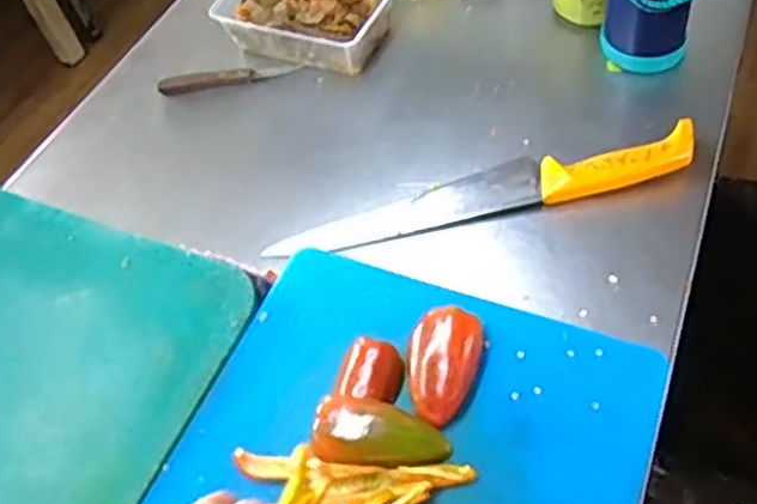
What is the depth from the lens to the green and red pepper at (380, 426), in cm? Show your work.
Edge pixels: (311, 428), (450, 444)
True span across the line of sight ≈ 9.3 cm
Apparent span = √((450 - 311)² + (444 - 428)²) = 140 px
Focal length ≈ 800 px
Depth = focal length · true span / apparent span = 800 · 9.3 / 140 = 53.1 cm
